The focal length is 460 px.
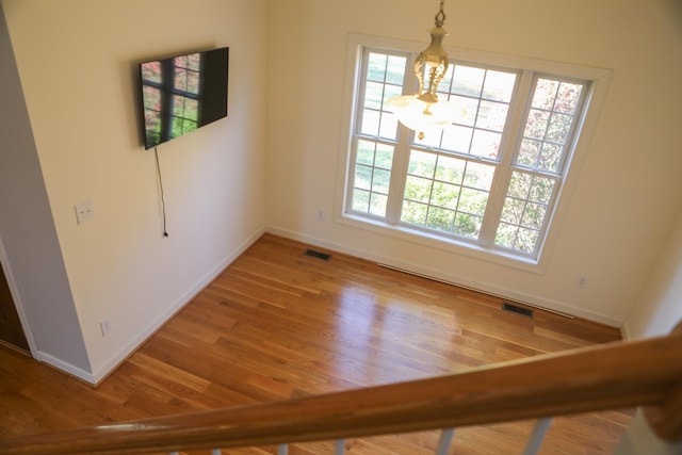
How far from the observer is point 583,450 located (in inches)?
116

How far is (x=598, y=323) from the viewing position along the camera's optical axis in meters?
4.17

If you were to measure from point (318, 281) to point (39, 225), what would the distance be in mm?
2390

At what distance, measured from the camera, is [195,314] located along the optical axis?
390 cm

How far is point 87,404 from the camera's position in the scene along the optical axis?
304 centimetres

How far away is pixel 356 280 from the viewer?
4512 mm

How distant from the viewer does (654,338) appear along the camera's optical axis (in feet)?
1.64

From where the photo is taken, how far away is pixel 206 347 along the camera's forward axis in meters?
3.58

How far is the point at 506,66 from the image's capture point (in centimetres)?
361

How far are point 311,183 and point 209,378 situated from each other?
2170 mm

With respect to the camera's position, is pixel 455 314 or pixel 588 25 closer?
pixel 588 25

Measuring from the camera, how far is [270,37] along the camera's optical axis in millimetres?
4234

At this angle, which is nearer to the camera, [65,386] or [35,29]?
[35,29]

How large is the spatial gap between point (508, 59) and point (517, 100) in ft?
1.21

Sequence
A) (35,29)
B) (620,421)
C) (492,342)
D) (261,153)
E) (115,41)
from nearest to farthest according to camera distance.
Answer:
1. (35,29)
2. (115,41)
3. (620,421)
4. (492,342)
5. (261,153)

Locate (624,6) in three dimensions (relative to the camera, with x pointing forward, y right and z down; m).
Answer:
(3.15, 1.93, -1.50)

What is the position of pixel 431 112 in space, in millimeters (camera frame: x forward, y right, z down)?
(2109, 410, -524)

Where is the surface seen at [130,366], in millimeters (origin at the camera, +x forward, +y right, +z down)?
(3365, -1528, 1006)

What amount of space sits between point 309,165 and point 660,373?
4279 millimetres

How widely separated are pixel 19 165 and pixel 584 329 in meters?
4.38

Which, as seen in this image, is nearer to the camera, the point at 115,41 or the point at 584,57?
the point at 115,41

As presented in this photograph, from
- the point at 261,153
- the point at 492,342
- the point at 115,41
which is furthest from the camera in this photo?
the point at 261,153

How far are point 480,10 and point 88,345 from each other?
12.0 feet
